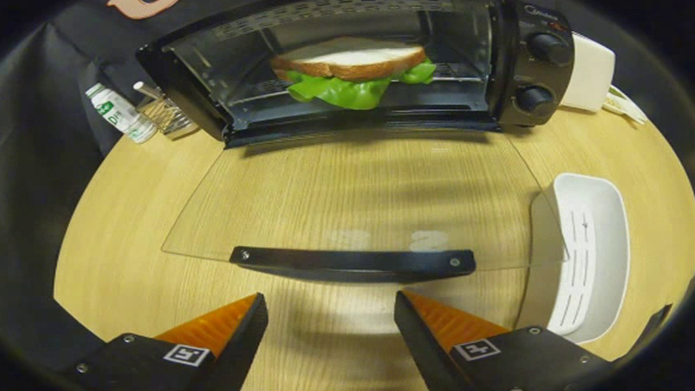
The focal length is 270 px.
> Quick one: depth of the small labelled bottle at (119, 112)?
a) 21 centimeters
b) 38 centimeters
b) 38 centimeters
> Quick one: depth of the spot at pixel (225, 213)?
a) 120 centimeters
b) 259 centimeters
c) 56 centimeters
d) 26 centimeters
d) 26 centimeters
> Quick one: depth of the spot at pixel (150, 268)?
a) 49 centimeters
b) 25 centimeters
b) 25 centimeters
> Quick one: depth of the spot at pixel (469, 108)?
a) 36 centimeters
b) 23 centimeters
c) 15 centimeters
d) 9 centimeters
b) 23 centimeters
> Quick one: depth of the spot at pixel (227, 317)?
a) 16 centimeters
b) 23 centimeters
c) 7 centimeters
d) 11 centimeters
d) 11 centimeters
